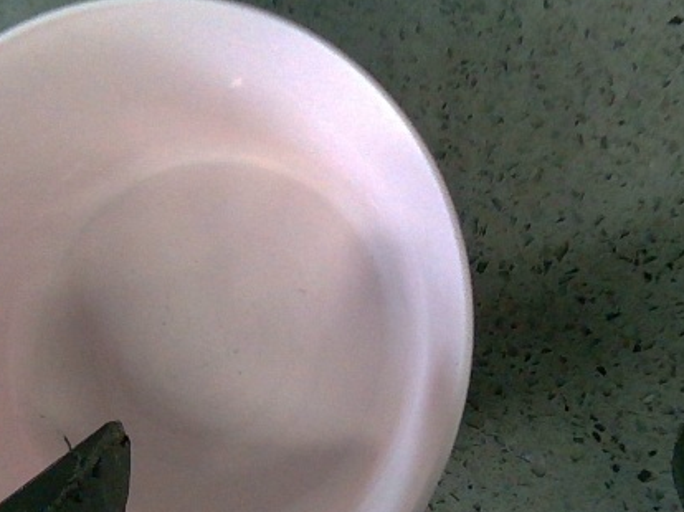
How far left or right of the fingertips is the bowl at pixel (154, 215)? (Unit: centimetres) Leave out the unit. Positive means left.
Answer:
5.1
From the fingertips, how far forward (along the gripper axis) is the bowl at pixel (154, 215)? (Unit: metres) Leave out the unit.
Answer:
0.060
